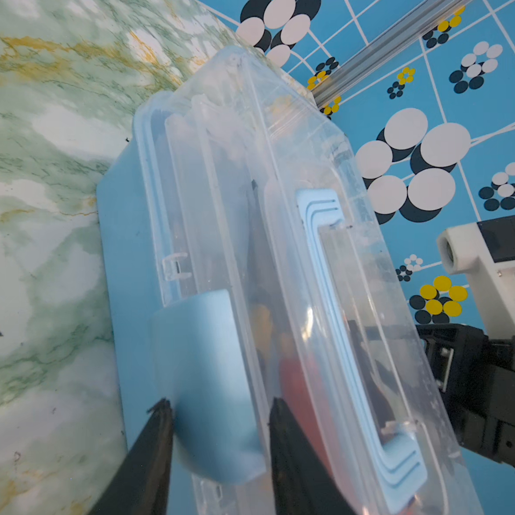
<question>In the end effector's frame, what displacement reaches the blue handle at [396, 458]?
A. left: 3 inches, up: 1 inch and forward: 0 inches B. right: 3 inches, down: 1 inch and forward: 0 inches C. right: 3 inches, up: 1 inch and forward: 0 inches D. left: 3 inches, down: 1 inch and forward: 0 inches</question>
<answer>B. right: 3 inches, down: 1 inch and forward: 0 inches</answer>
